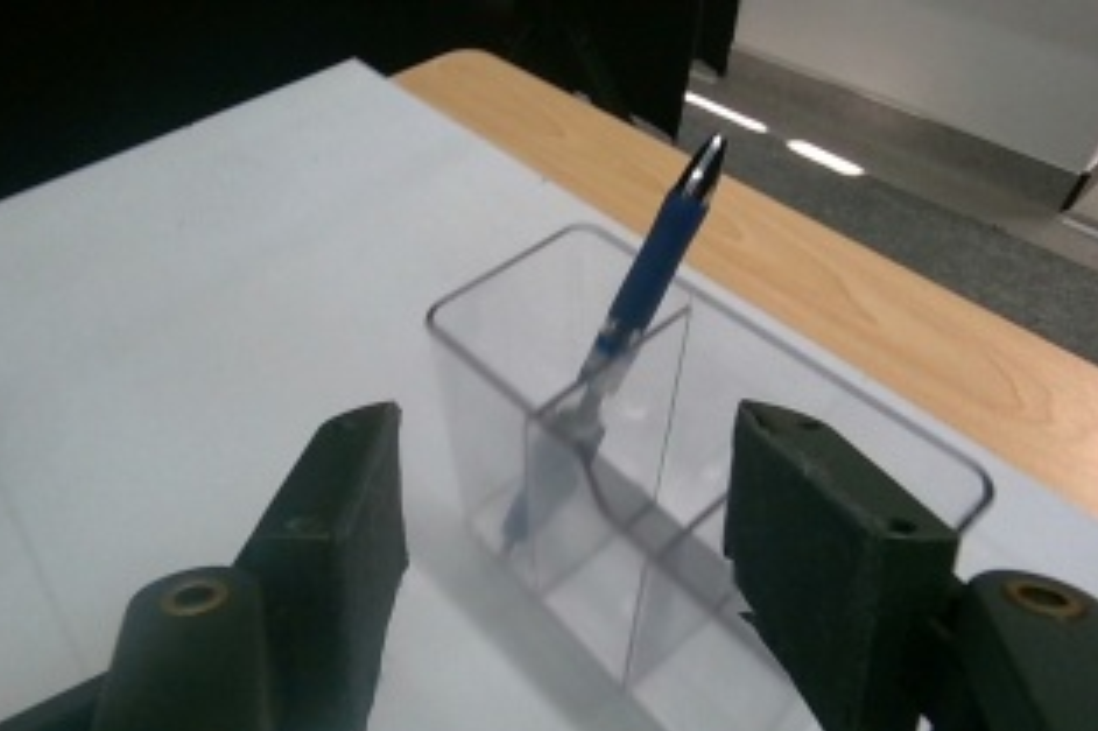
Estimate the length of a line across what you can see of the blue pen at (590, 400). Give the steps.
Physical span ≈ 12.5 cm
Edge pixels: (515, 542), (725, 147)
Span in pixels = √((725 − 515)² + (542 − 147)²) = 447 px
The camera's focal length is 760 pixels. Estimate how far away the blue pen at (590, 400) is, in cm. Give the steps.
Depth = focal length × physical span ÷ span in pixels = 760 × 12.5 ÷ 447 = 21.3 cm
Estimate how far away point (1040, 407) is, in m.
0.32
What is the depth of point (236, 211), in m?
0.41
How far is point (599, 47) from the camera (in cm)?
137.7
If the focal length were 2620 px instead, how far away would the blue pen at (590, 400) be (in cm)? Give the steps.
Depth = focal length × physical span ÷ span in pixels = 2620 × 12.5 ÷ 447 = 73.3 cm
